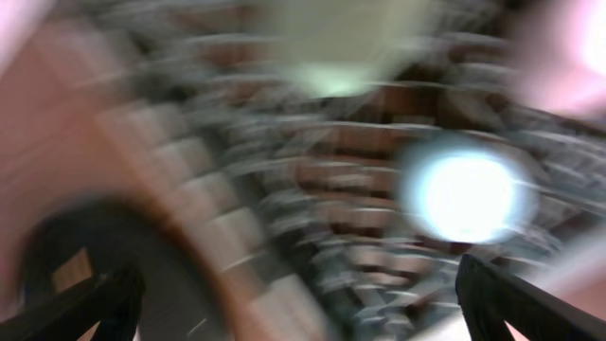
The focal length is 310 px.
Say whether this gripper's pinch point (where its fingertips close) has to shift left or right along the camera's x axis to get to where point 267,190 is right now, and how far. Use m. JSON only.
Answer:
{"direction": "left", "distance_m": 0.032}

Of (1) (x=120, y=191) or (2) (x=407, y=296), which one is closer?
(2) (x=407, y=296)

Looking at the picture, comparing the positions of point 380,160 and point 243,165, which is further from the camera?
point 243,165

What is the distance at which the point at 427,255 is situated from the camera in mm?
271

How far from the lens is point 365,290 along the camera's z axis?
0.295m

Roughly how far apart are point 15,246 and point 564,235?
646 mm

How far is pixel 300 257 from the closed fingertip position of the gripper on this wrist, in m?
0.213

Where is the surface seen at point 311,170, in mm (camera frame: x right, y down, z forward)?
(11, 1, 296)

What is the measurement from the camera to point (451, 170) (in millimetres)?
254

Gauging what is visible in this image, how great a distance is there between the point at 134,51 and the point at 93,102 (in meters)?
0.098

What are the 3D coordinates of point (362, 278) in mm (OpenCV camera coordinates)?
(60, 106, 294)

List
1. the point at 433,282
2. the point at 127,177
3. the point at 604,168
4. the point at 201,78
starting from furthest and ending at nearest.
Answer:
the point at 127,177
the point at 201,78
the point at 433,282
the point at 604,168

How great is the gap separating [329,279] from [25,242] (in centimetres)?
43.5

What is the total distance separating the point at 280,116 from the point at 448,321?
232 mm

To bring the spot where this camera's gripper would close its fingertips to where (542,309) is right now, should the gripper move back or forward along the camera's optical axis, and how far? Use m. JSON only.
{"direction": "back", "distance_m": 0.032}

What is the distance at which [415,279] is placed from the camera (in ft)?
0.916

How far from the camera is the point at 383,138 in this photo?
27.0 centimetres

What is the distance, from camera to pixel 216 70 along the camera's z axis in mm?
311

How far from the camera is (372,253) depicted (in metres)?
0.288

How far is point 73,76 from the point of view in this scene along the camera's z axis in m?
0.374

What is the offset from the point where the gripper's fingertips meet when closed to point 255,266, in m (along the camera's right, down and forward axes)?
(-0.039, 0.050, 0.173)

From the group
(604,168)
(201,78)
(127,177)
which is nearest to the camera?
(604,168)

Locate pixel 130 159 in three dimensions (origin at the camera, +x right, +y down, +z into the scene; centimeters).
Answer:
(-20.3, -1.1, 36.5)

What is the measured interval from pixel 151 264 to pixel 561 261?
1.324ft

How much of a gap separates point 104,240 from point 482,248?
1.381ft

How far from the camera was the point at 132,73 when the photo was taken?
318 millimetres

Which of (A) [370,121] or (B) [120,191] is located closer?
(A) [370,121]
